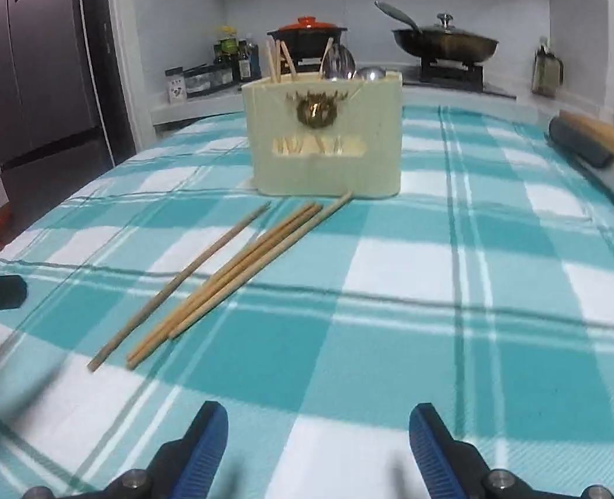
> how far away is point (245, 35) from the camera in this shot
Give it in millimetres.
About 1290 millimetres.
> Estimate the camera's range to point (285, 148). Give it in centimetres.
I'd say 36.1 centimetres.
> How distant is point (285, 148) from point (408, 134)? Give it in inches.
approx 12.5 inches
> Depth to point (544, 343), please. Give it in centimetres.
Depth: 18.1 centimetres.
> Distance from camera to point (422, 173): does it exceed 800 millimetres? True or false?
false
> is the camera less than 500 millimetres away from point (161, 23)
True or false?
false
